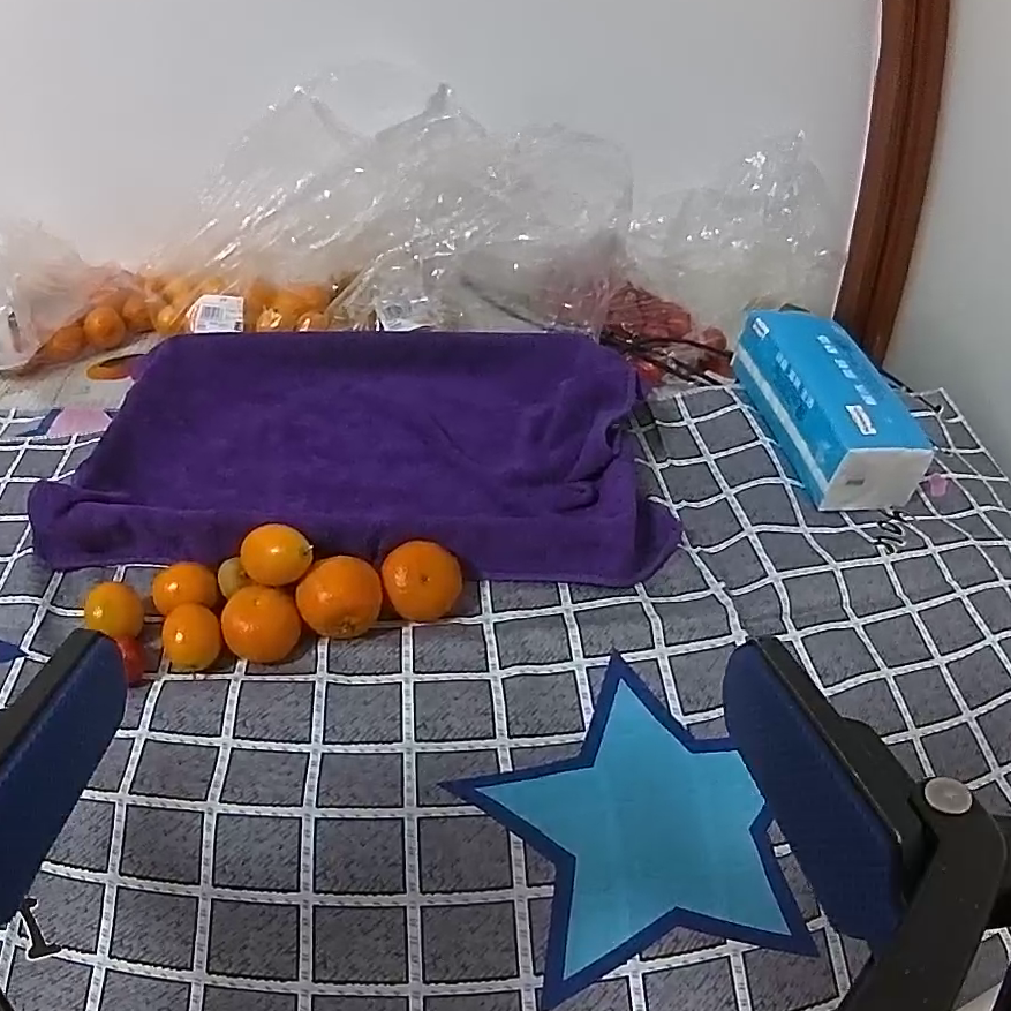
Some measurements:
Prompt: A curtain is raised over the photo from its bottom edge. Which of the blue tissue pack or the biggest orange seen at 338,601 gets covered first?
Response: the biggest orange

Prompt: Facing the camera, which way do I nudge the blue star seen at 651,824 so it gets nearer the blue tissue pack, my left or right?
Response: left

Prompt: Wiping the photo from its left edge toward its right edge, which gets reached sooner, the blue tissue pack or the biggest orange seen at 338,601?
Response: the biggest orange

Prompt: If motion from the biggest orange seen at 338,601's position to the blue star's position continued one more equal step, would it end up to the left or right of the blue star?
Response: right

Prompt: Towing the blue star and the blue tissue pack away from the lens together, is the blue star the trailing one?
Response: yes

Prompt: If the robot must leave behind whichever item appears nearer the bottom of the photo, which of the blue star or the blue tissue pack does it take?
Response: the blue tissue pack

